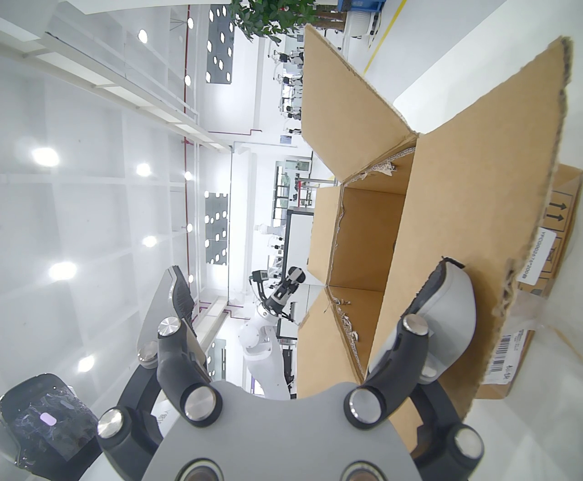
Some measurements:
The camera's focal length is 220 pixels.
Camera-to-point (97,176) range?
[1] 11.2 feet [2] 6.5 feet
[1]
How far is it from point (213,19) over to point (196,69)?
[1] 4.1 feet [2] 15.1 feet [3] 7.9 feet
[1]
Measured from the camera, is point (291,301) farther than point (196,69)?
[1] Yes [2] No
[2]
